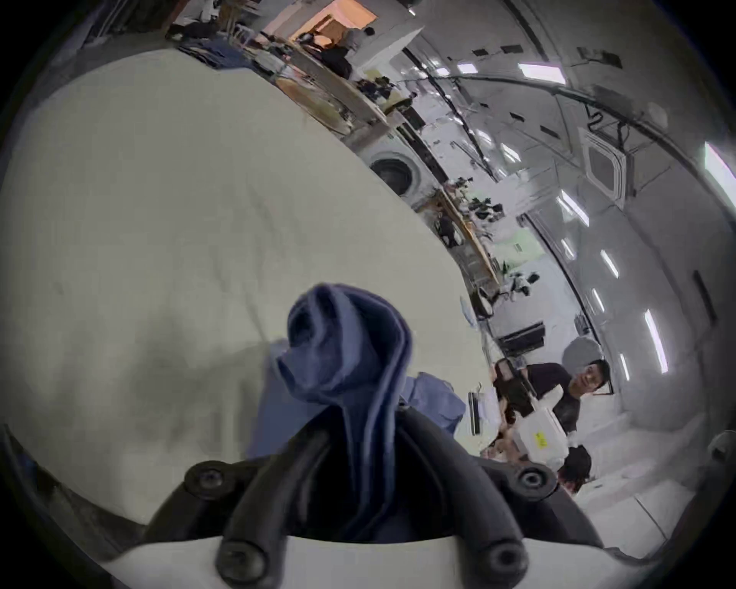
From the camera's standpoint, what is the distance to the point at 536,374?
1083mm

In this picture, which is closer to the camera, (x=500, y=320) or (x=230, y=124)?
(x=230, y=124)

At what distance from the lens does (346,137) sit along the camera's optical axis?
139.3 cm

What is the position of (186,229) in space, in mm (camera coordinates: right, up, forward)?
(-226, 81, 201)

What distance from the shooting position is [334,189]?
53.8 centimetres

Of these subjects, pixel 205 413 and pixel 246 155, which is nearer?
pixel 205 413

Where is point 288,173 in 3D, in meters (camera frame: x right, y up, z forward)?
(-0.173, 0.264, 0.407)

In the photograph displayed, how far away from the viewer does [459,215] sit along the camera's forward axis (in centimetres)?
172.5

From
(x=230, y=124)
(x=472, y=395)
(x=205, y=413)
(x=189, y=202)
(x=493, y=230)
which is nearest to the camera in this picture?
(x=205, y=413)

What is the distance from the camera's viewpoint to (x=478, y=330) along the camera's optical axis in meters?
1.206

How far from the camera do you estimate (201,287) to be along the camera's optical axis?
20.0 cm

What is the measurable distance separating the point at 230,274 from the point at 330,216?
28.6 cm

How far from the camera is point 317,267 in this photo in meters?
0.367

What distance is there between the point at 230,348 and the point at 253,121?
535 mm

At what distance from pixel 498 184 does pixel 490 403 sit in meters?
7.231

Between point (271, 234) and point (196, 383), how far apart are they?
0.240m

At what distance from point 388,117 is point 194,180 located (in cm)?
154.0

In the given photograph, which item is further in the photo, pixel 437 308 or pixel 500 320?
pixel 500 320

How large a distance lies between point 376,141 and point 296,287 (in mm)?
1342

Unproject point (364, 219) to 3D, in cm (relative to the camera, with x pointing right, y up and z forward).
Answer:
(-1.0, 21.4, 59.3)

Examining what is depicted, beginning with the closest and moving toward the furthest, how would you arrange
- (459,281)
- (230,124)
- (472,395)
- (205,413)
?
(205,413), (230,124), (472,395), (459,281)

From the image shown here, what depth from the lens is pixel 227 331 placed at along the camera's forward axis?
0.685 ft

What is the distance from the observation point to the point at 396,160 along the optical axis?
52.21 inches
